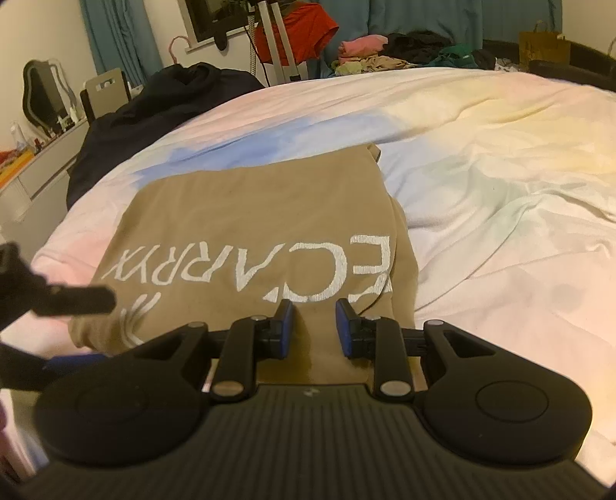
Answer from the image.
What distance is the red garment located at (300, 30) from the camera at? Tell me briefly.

The depth is 97.7 cm.

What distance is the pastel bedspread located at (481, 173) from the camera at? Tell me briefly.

The depth is 26.2 cm.

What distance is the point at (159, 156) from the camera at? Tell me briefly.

The depth is 43.7 cm.

